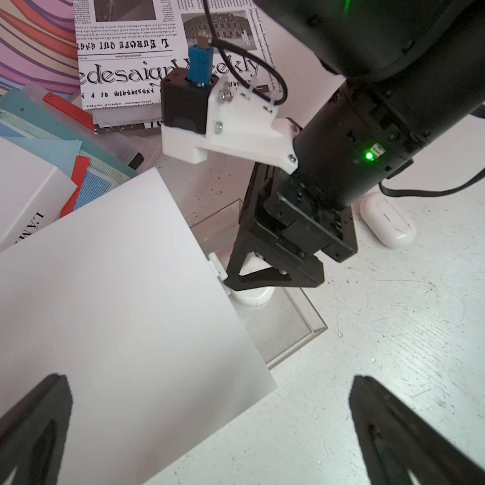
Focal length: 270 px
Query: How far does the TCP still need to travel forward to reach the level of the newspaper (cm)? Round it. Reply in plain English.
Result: I'd say 37 centimeters.
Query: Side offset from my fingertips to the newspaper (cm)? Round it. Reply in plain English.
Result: Best guess: 12 centimeters left.
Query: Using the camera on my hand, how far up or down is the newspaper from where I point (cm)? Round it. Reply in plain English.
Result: A correction of 15 centimeters up.
